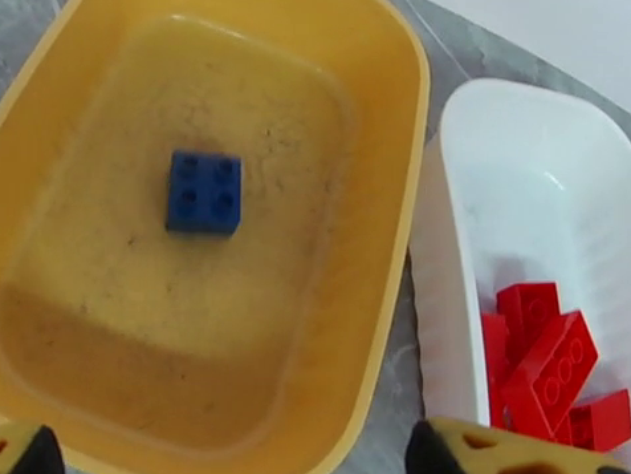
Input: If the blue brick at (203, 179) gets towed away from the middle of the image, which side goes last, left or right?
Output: right
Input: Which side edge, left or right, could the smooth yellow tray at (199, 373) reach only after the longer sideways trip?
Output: right
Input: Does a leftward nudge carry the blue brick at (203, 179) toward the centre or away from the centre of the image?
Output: away from the centre
